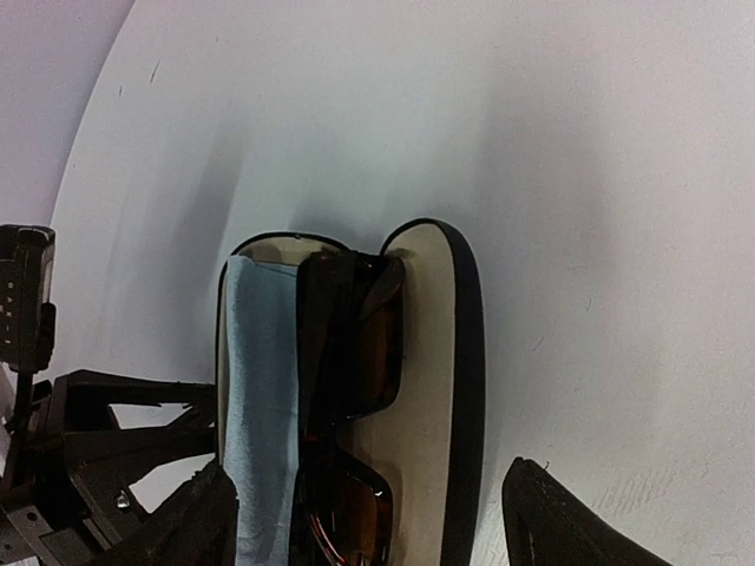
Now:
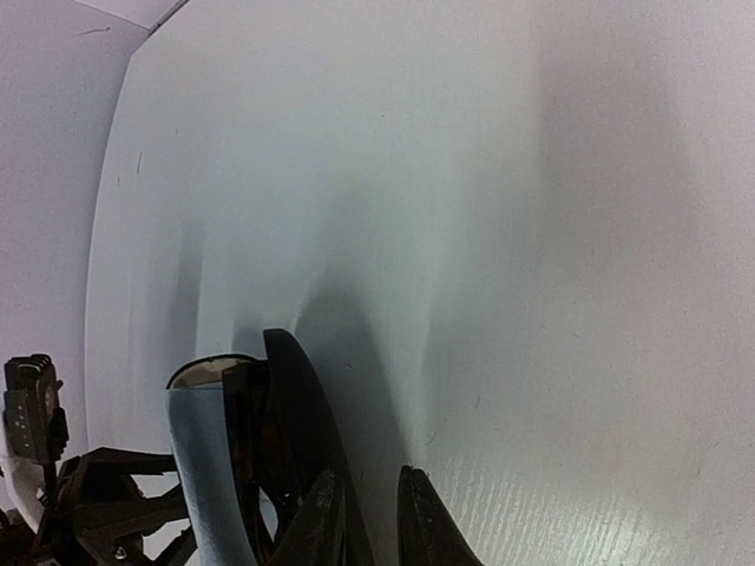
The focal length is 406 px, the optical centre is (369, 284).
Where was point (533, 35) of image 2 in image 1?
[641, 16]
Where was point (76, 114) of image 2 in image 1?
[79, 21]
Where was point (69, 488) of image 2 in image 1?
[45, 414]
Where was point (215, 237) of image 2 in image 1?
[265, 140]
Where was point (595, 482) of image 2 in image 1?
[693, 387]
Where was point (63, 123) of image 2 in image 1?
[64, 26]
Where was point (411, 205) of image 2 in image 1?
[529, 125]
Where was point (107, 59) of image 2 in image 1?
out of view
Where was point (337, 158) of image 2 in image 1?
[445, 74]
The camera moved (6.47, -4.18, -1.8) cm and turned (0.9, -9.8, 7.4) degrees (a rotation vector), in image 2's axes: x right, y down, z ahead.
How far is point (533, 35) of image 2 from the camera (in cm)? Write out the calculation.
In image 1: (641, 16)
Lens distortion: too large to triangulate
Depth ≈ 12.6 cm
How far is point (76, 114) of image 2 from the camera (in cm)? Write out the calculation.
In image 1: (79, 21)
Lens distortion: too large to triangulate
Depth ≈ 40.6 cm
